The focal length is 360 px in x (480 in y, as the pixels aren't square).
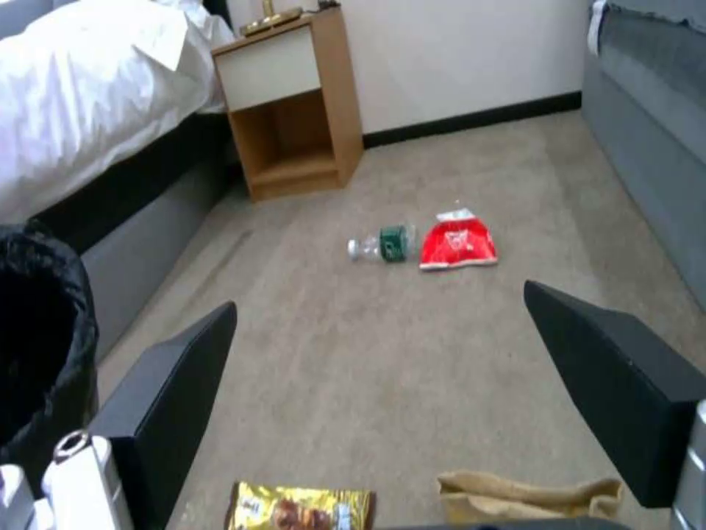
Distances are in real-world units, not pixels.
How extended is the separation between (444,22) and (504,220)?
70.1 cm

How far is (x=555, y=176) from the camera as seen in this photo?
0.988 m

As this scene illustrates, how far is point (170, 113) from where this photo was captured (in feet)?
3.598

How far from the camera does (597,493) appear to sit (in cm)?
36.3

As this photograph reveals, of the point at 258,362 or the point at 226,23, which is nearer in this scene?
the point at 258,362

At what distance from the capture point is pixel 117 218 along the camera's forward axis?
0.982m

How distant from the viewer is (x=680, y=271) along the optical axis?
62.1 cm

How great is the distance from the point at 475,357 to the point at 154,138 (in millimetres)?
982

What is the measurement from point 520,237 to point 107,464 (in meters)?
0.879

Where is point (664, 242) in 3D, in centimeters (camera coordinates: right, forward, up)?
(58.1, 66.7, 2.7)

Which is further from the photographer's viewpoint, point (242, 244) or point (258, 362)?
point (242, 244)

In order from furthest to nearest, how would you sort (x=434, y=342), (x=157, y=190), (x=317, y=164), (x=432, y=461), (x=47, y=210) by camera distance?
(x=317, y=164), (x=157, y=190), (x=47, y=210), (x=434, y=342), (x=432, y=461)

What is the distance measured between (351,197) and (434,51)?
53.9 cm

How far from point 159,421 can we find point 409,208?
1.024m

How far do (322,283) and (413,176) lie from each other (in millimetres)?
510

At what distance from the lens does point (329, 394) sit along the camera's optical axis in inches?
25.09

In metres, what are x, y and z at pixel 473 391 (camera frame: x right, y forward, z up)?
(0.190, 0.568, -0.153)

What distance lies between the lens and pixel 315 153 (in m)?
1.461

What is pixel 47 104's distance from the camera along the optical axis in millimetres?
782

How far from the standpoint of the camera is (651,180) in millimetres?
689

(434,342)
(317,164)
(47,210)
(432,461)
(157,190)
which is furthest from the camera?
(317,164)

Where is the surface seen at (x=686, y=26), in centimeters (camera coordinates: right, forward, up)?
(49.9, 53.8, 26.3)

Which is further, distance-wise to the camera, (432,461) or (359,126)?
(359,126)
